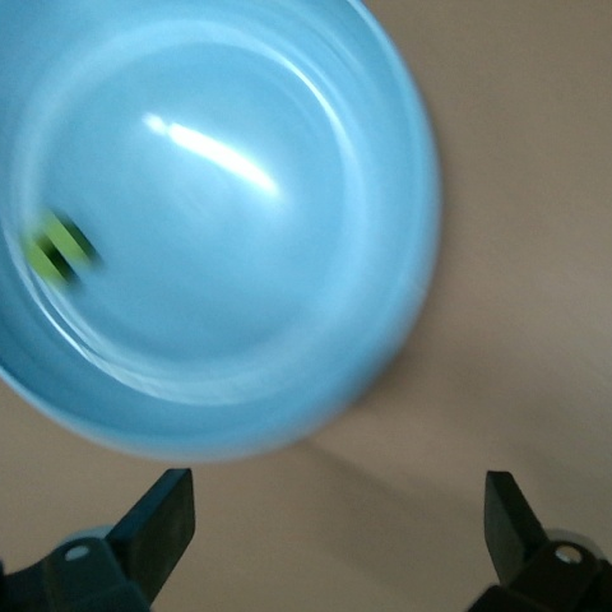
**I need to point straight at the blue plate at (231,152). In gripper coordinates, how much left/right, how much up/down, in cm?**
4.6 cm left, 12.3 cm up

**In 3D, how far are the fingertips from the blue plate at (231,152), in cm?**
13.9 cm

